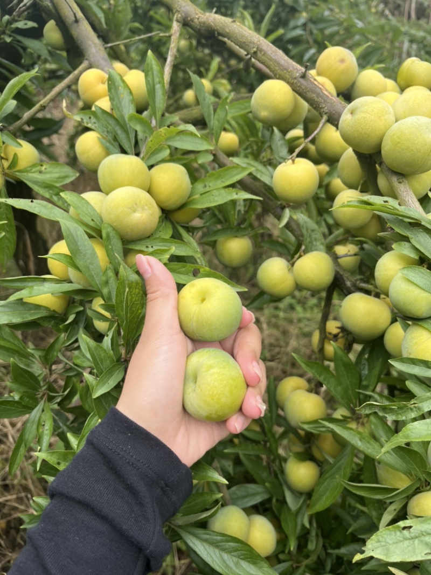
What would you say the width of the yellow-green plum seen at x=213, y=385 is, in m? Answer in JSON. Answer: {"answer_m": 0.039}
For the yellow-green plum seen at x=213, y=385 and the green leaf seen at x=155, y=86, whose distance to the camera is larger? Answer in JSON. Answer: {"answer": "green leaf"}
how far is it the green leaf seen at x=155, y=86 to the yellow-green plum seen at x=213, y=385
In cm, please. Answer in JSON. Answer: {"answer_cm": 24.2}
